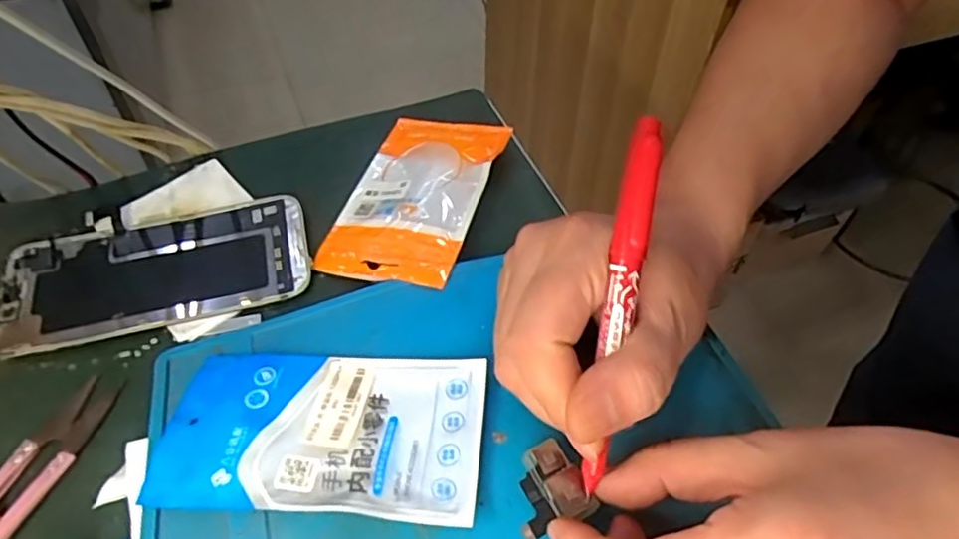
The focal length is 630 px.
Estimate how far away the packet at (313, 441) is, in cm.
24.7
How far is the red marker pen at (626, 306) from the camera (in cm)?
21.6
